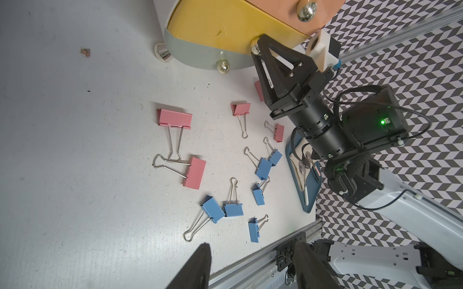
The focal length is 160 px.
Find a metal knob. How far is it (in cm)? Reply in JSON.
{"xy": [302, 13], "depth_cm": 18.6}
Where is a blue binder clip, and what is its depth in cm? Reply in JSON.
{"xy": [234, 209], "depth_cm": 36.4}
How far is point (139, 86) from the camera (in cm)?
24.6
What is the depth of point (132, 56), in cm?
24.0
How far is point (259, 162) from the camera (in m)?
0.455
